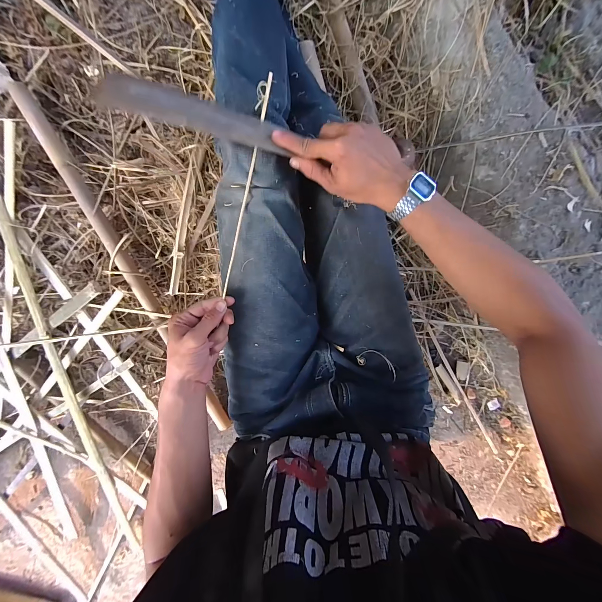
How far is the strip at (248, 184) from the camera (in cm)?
36.8
